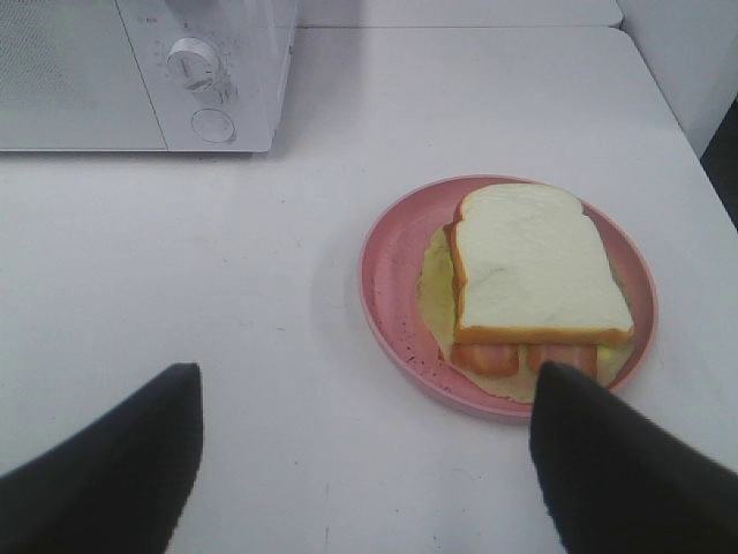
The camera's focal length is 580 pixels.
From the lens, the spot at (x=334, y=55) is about 0.654 m away.
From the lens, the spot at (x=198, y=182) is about 0.522 m away.
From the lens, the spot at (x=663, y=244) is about 0.475 m away.
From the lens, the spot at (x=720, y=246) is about 0.474 m away.
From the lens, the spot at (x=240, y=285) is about 0.448 m away.
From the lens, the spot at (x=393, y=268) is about 0.448 m away.
